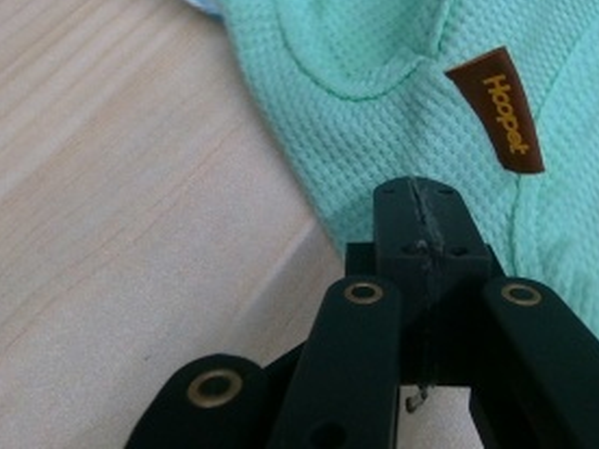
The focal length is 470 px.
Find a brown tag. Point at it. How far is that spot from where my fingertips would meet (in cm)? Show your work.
Where the fingertips would meet: at (411, 220), depth ≈ 11.4 cm
Brown tag: at (485, 77), depth ≈ 9.0 cm
Forward = object depth - fingertip depth = 9.0 - 11.4 = -2.4 cm
Right of the fingertips ≈ 1.2 cm
Down from the fingertips ≈ -2.9 cm
Straight-line distance = √(forward² + right² + down²) = √((-2.4)² + 1.2² + (-2.9)²) = 4.0 cm
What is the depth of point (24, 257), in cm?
10.7
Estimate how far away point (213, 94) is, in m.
0.124
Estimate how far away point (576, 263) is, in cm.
9.7
